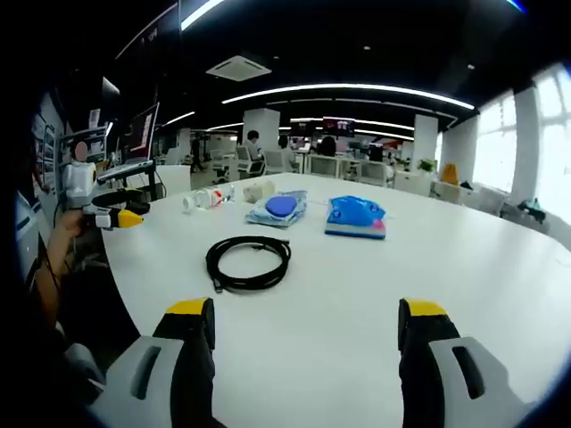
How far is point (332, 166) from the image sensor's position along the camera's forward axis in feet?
9.886

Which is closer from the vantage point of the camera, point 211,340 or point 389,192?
point 211,340

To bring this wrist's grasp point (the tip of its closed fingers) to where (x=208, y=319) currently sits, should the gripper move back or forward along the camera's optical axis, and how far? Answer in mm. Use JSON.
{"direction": "back", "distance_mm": 48}

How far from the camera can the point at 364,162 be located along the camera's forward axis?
312.9 centimetres

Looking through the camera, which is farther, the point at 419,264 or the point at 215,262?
the point at 419,264

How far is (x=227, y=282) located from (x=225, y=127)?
6412mm

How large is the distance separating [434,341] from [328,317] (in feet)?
0.479

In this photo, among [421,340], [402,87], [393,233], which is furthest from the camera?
[402,87]

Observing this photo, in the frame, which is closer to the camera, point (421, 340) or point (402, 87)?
point (421, 340)

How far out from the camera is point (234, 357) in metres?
0.128

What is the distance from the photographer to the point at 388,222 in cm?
48.7

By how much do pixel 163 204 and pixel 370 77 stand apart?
15.396 ft

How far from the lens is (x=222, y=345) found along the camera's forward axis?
0.138m

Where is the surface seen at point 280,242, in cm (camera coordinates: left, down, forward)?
(3.4, 4.3, 31.5)

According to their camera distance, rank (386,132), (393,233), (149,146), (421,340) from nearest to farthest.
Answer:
(421,340)
(393,233)
(149,146)
(386,132)

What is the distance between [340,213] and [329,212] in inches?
0.98

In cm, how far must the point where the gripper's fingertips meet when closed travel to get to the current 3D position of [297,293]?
10.4

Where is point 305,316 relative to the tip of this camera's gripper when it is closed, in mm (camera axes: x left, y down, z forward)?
(6, 53, 59)

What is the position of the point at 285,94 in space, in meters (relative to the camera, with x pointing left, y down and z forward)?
(0.447, -3.766, 4.879)

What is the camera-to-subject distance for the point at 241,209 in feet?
1.678

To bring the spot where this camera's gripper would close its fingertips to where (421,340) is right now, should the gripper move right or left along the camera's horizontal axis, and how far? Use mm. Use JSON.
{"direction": "right", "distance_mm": 43}

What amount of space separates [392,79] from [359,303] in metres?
4.771

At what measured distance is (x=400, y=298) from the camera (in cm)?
21.1

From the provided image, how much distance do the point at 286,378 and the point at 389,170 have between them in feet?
11.618

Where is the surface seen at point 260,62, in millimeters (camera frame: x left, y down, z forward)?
(831, -3242, 2915)

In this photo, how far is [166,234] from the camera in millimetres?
335

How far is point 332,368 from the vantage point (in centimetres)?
12.5
